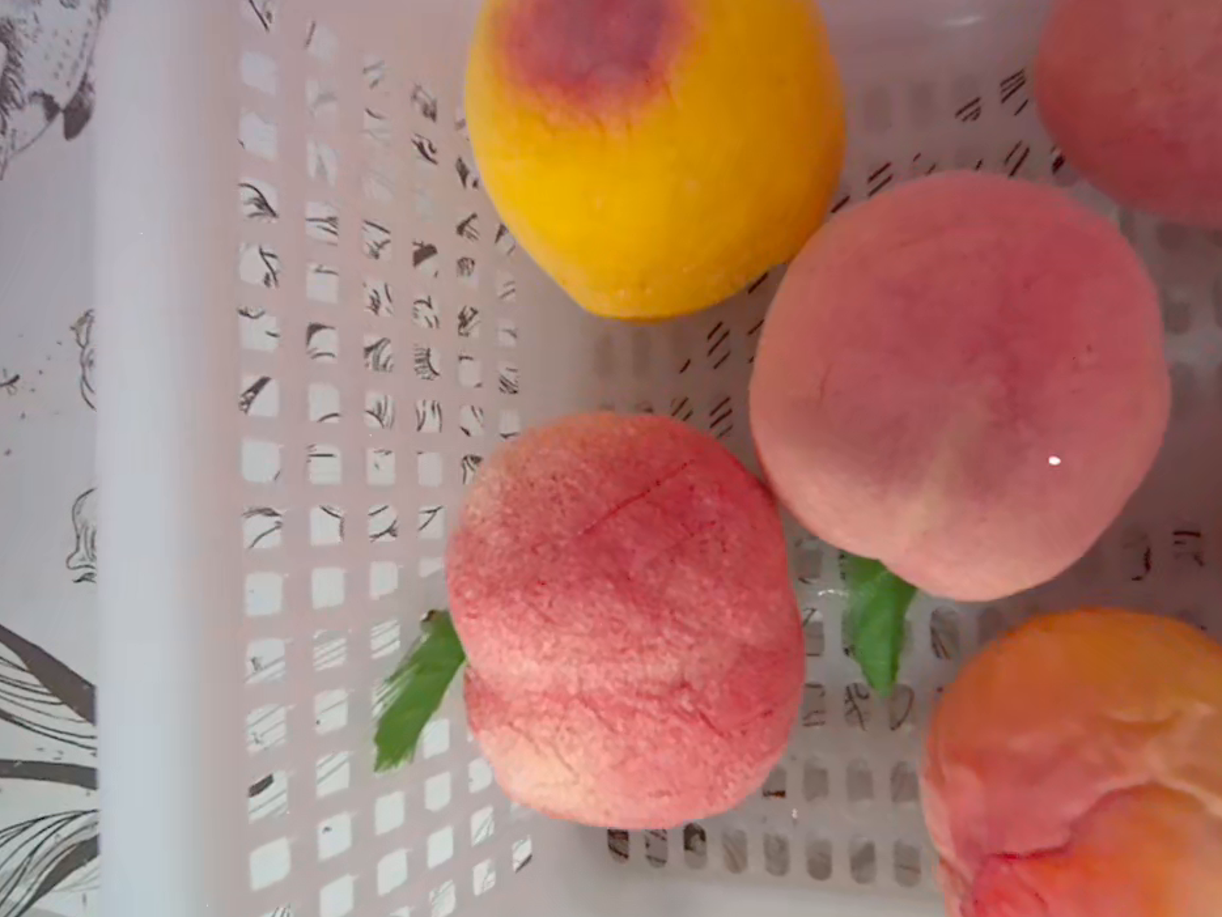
If this photo were rotated 180 degrees, which side of the pink-red peach seen at (622, 624) would the orange-pink peach seen at (1145, 833) be on: right or left?
A: left B: right
Answer: A
A hand sweeping in sideways from the left side of the frame would come level with which one first, the orange-pink peach seen at (1145, 833) or the pink-red peach seen at (622, 624)?
A: the orange-pink peach B: the pink-red peach
Answer: B
From which side should air be blown at the white basket seen at (179, 332) to move it away from the photo's middle, right or left?
A: right B: left
Answer: A
